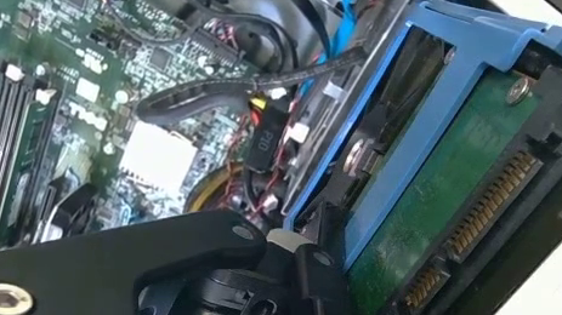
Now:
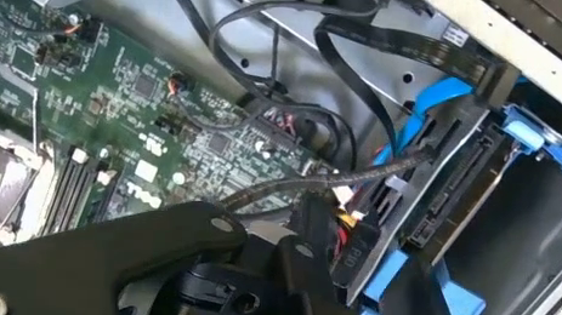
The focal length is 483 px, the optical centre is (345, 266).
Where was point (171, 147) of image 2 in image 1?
[111, 63]
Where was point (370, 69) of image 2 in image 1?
out of view
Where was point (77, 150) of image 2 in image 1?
[10, 66]
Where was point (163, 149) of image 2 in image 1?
[103, 66]
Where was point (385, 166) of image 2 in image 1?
[314, 67]
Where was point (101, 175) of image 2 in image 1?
[39, 93]
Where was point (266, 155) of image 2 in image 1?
[210, 71]
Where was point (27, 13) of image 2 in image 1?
out of view
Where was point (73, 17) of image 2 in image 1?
out of view
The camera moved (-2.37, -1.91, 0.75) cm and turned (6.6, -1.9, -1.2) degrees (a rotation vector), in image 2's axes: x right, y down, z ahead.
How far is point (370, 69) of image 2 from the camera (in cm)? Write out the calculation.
Match in image 1: out of view, so can't triangulate
Depth by eye ≈ 23.6 cm
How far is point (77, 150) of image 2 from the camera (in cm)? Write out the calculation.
Match in image 1: (10, 66)
Lens distortion: small
Corrected for the turn = (10, 66) rotated by (-6.6, 1.9, 1.2) degrees = (49, 126)
Shift in x = 49 - 77 = -28 px
Pixels from centre = 49 - 345 = -296 px
Depth = (focal length · move right - pixels from centre · move ahead) / shift = (483 · (-2.37) - (-296) · 0.75) / (-28) = (-1144.71 - (-222)) / (-28) = -922.71 / (-28) = 33.0 cm
